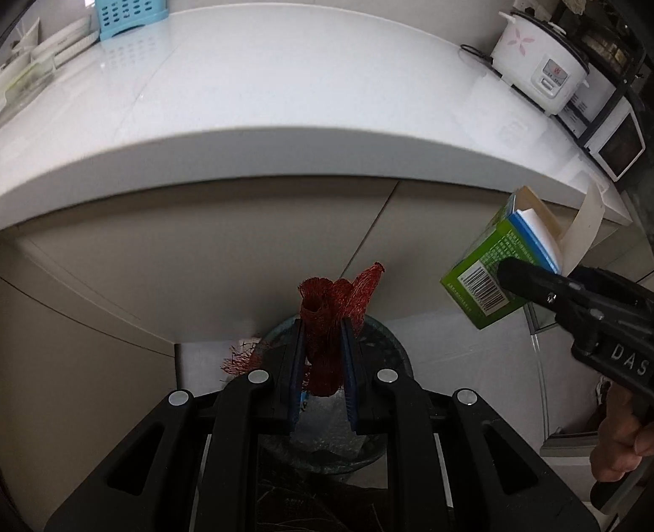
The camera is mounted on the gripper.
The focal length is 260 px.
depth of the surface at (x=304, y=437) 408 mm
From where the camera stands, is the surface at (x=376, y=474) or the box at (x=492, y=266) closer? the box at (x=492, y=266)
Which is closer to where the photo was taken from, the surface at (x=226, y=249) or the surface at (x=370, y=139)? the surface at (x=370, y=139)
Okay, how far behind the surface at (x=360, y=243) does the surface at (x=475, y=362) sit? 650 mm
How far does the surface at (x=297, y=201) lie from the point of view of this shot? 210 mm
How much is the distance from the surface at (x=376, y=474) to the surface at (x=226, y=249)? 950 mm
